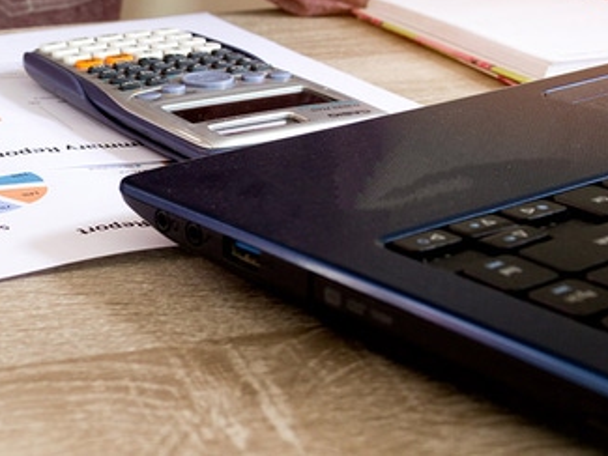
Which is further into the scene, the calculator at (188, 92) or the spiral notebook at (535, 25)? Use a full sentence. Answer: Of the calculator at (188, 92) and the spiral notebook at (535, 25), the one farther from the camera is the spiral notebook.
